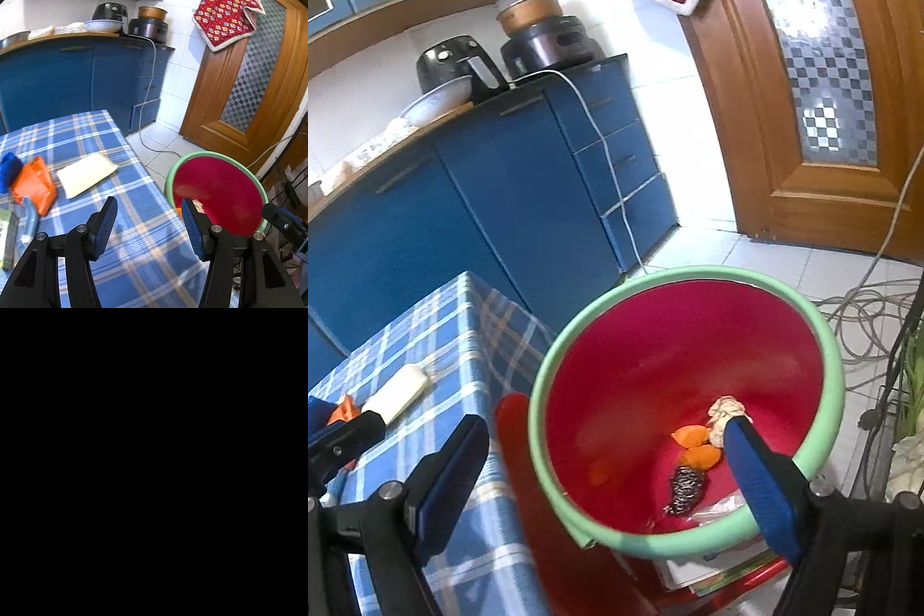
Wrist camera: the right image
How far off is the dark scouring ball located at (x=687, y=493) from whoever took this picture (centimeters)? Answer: 37
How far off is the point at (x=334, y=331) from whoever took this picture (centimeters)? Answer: 57
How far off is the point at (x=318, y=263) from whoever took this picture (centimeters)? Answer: 52
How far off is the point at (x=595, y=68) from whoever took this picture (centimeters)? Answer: 94
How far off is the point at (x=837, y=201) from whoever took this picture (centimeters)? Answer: 88
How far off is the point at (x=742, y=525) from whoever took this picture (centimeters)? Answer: 14
